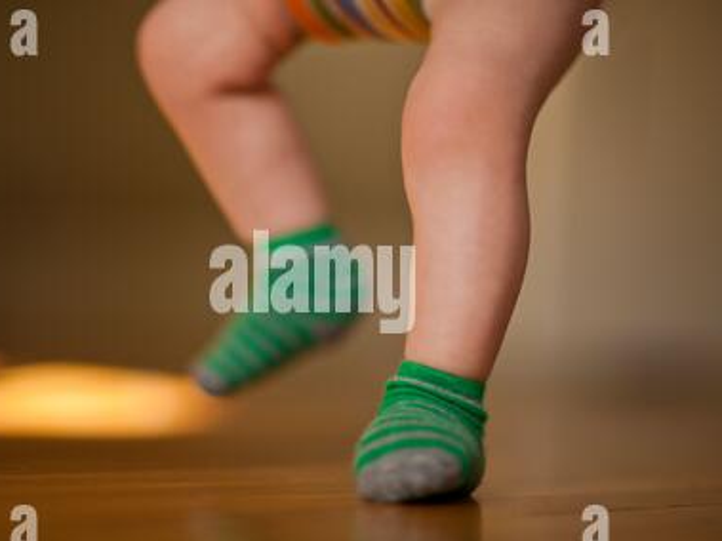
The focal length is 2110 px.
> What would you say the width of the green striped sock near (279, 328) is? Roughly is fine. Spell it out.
five centimetres
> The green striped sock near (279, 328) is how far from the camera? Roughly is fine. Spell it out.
one hundred nineteen centimetres
